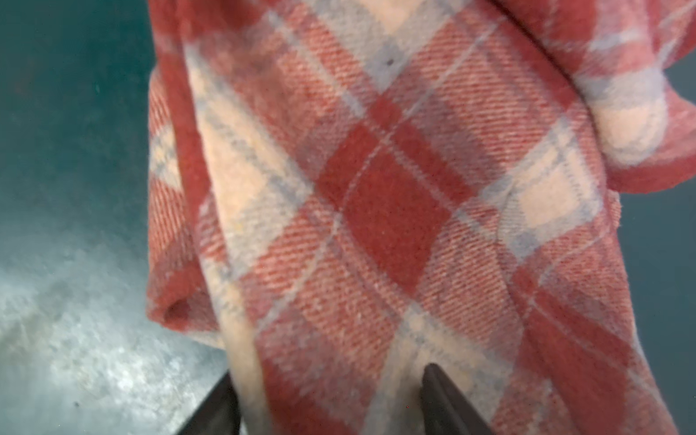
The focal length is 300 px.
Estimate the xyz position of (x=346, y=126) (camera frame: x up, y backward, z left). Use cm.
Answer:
(2.6, -9.1, 0.1)

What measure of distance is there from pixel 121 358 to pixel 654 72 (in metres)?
0.233

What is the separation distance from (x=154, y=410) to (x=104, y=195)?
9.6 cm

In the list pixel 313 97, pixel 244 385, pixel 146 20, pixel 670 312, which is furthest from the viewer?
pixel 670 312

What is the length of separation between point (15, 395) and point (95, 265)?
57 mm

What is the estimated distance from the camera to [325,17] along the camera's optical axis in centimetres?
9.1

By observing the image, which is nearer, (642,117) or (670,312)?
(642,117)

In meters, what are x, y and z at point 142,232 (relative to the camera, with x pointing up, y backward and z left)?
(-0.007, -0.133, 0.096)

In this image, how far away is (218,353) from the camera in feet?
0.474

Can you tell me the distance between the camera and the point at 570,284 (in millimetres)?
116

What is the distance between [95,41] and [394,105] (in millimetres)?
140

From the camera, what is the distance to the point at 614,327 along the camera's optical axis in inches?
4.54

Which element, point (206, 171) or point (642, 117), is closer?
point (206, 171)

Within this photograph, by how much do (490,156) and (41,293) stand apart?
18.8 cm

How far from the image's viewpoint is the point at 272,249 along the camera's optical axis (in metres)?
0.071

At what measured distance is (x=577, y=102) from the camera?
110mm

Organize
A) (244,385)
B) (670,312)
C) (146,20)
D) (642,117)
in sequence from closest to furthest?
(244,385)
(642,117)
(146,20)
(670,312)

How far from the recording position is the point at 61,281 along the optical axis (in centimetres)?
12.2

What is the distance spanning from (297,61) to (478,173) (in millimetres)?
69

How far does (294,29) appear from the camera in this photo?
0.088 metres

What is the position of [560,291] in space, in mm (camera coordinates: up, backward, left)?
(-25, -116, -77)

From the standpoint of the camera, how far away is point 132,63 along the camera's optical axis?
132 mm

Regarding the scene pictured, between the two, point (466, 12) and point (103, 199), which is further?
point (103, 199)
